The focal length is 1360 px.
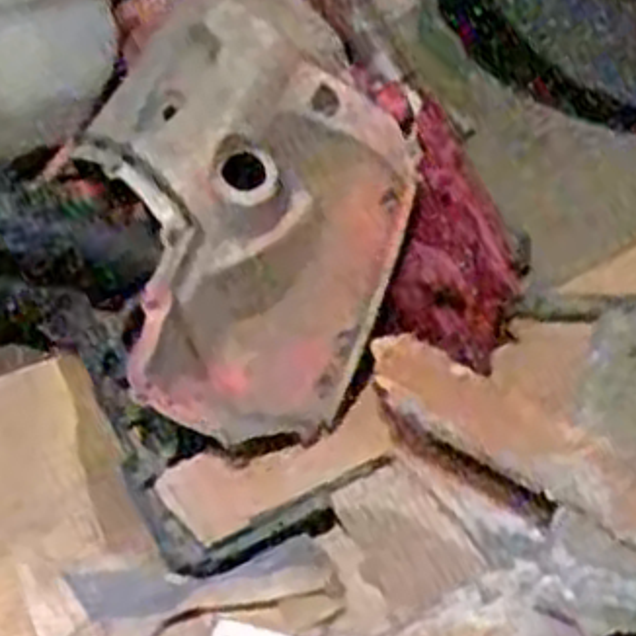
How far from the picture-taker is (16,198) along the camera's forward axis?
1.00 metres

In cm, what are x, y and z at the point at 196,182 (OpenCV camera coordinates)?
(-8.8, -9.8, 98.9)

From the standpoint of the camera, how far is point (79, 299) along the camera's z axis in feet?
3.34

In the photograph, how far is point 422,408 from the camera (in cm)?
99.1

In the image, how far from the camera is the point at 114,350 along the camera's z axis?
1017 millimetres

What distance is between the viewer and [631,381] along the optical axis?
979 millimetres

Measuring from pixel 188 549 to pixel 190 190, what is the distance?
256 mm

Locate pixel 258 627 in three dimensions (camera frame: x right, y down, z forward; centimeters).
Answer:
(-4.1, 21.2, 92.9)

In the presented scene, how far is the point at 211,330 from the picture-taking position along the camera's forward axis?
1.00 metres

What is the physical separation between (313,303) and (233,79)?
0.18 m

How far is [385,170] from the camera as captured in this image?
3.316 ft

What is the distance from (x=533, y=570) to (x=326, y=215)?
0.29 m

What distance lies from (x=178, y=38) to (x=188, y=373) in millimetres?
244

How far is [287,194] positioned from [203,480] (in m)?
0.22

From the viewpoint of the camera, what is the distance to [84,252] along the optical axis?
101.3 centimetres

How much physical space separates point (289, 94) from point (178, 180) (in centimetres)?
10.9

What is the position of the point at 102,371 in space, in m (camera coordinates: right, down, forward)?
(-0.160, 0.040, 1.014)

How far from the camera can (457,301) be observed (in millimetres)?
1027
